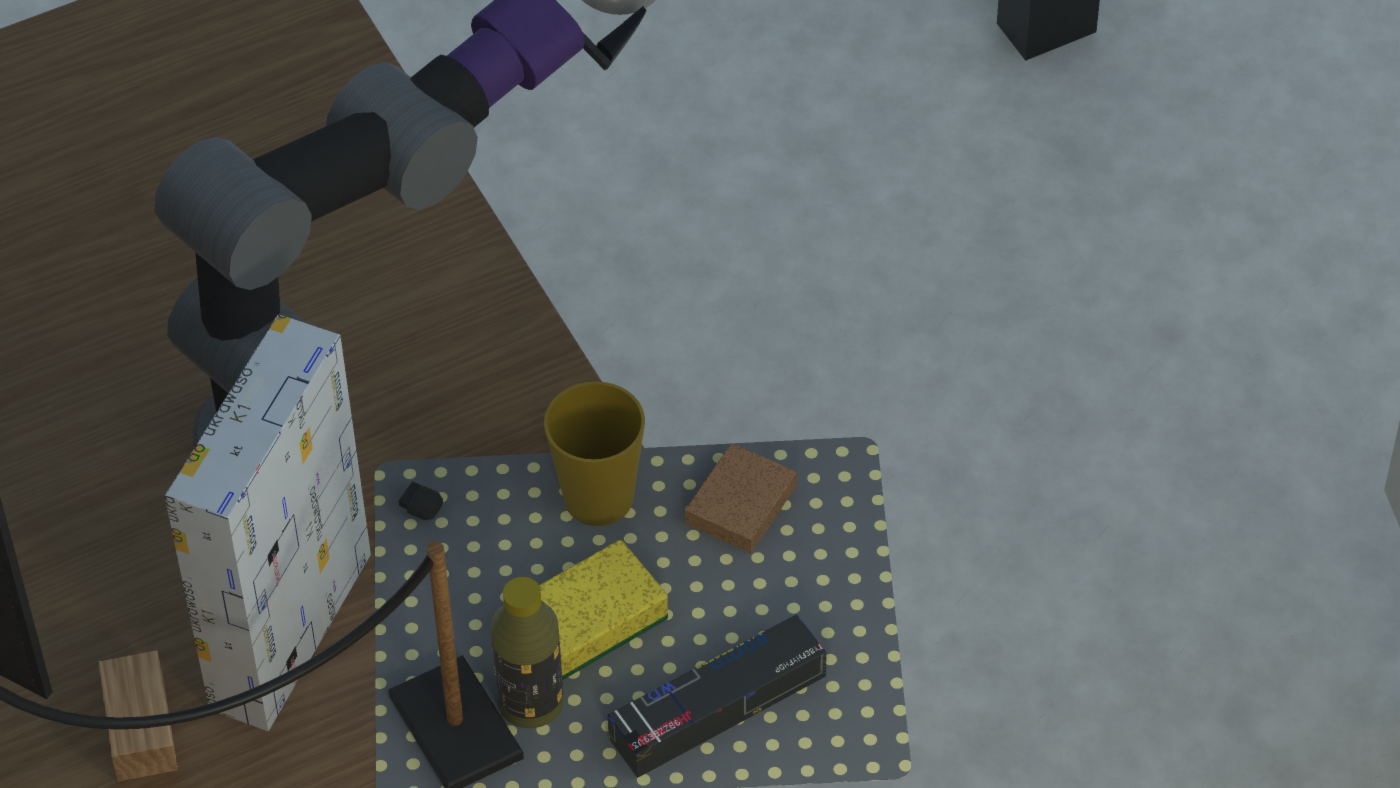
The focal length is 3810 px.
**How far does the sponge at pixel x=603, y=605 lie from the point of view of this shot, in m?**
3.16m.

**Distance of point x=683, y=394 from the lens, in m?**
4.46m.

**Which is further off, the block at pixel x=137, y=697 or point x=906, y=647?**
Point x=906, y=647.

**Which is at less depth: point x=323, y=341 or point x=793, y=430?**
Point x=323, y=341.

